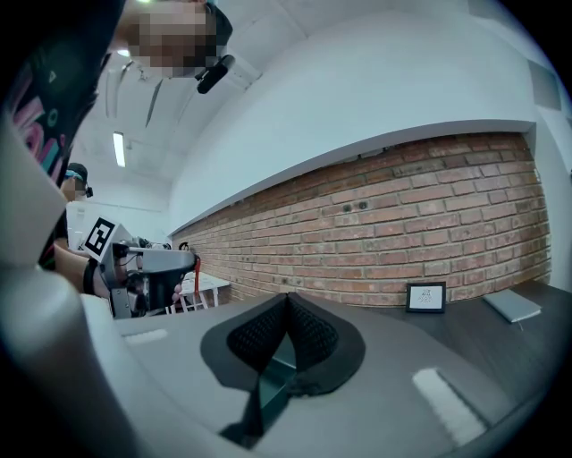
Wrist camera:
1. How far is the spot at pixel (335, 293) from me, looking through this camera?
The spot at pixel (335, 293) appears at a camera distance of 57.1 cm.
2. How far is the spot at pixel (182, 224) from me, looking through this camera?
The spot at pixel (182, 224) appears at a camera distance of 174.3 cm.
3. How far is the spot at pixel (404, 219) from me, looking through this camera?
The spot at pixel (404, 219) appears at a camera distance of 43.1 cm.
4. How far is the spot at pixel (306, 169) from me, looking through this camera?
The spot at pixel (306, 169) appears at a camera distance of 63.9 cm.
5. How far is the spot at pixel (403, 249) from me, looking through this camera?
The spot at pixel (403, 249) appears at a camera distance of 42.6 cm.
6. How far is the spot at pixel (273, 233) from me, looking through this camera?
The spot at pixel (273, 233) appears at a camera distance of 82.2 cm.
